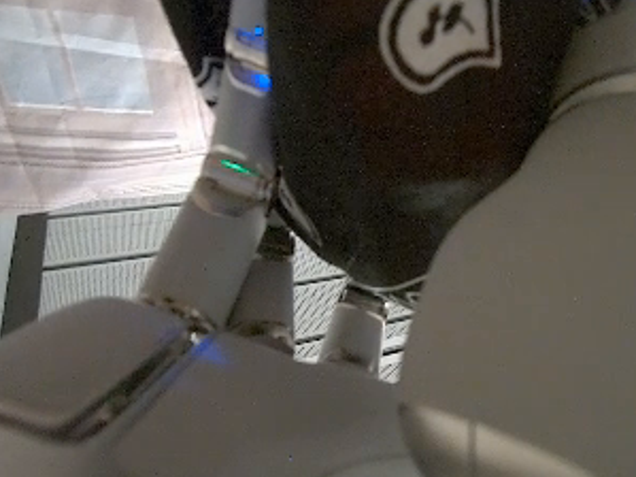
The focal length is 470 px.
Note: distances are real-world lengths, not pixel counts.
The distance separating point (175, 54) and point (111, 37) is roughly 7 centimetres.
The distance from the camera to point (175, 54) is 63 centimetres.
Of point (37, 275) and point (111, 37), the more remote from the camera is point (37, 275).
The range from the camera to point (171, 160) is 73 centimetres.
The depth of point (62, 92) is 67 centimetres.
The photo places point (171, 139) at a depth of 70 centimetres.
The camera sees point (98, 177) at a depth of 74 centimetres.
